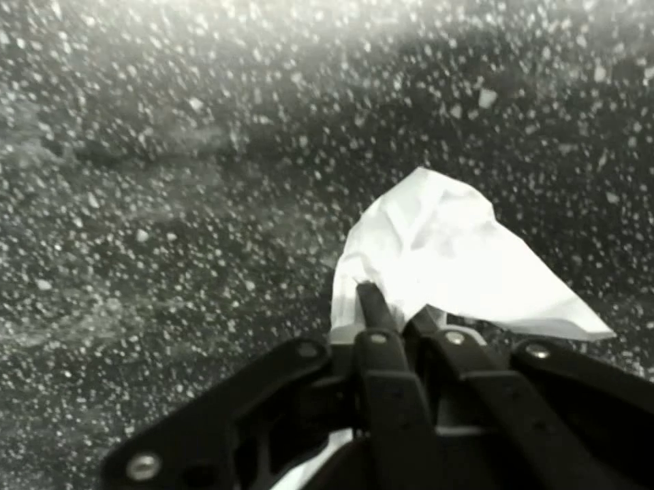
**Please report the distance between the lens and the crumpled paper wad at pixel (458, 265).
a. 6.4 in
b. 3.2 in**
a

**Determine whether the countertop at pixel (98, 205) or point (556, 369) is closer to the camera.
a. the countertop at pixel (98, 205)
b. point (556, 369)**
b

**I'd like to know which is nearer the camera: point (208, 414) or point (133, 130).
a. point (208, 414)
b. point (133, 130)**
a

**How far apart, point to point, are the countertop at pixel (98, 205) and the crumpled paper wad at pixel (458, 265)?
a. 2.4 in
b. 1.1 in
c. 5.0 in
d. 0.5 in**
c

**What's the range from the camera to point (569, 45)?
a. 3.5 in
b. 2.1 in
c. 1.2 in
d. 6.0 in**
d

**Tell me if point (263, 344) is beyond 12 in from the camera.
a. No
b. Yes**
a

